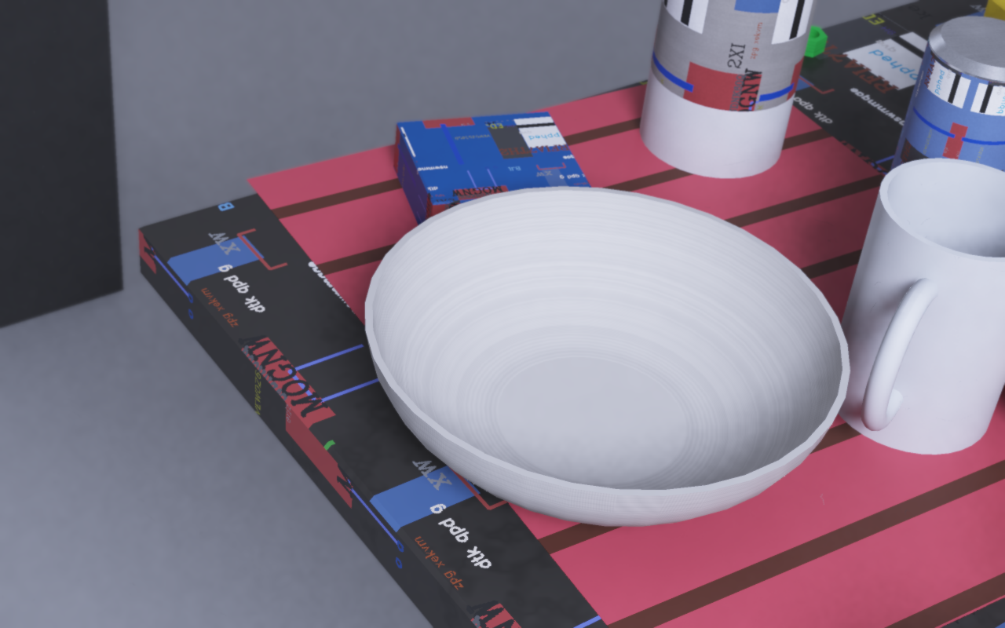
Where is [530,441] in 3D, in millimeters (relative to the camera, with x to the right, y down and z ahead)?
(11, 52, 681)

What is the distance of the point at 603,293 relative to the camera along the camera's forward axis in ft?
2.440

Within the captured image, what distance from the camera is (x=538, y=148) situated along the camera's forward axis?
811 mm

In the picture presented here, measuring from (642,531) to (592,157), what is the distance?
266 millimetres

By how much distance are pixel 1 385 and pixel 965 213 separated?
149.2cm

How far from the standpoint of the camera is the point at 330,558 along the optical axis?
71.11 inches

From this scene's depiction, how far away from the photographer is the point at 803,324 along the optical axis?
0.700 meters

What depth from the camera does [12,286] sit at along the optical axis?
6.630ft

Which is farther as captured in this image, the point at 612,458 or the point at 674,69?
the point at 674,69

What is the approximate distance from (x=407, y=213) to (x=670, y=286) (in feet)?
0.462

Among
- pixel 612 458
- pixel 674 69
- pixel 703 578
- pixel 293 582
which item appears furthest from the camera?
pixel 293 582

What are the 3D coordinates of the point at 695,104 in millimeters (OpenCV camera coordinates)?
(97, -105, 836)

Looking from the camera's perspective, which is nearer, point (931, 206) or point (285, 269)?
point (931, 206)

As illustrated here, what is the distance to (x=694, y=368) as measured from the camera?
723 mm

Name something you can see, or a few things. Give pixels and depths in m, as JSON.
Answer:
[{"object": "mug", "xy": [929, 308], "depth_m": 0.661}]

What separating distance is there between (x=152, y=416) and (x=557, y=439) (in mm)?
1344

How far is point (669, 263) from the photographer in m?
0.742

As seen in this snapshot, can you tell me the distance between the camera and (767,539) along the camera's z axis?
65.6cm
